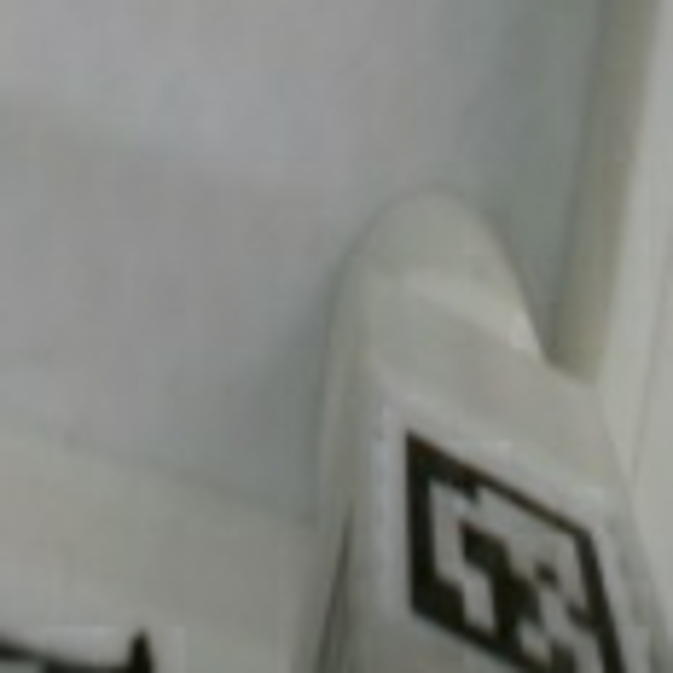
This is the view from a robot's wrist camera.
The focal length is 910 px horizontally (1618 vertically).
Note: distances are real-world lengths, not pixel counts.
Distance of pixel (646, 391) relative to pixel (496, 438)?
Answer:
About 3 centimetres.
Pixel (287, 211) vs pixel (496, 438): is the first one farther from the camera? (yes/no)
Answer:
Yes.
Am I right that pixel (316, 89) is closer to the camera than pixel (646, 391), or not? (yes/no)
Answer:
No.
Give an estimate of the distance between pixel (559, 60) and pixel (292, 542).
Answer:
About 6 centimetres.
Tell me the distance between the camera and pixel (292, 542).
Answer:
About 15 centimetres.
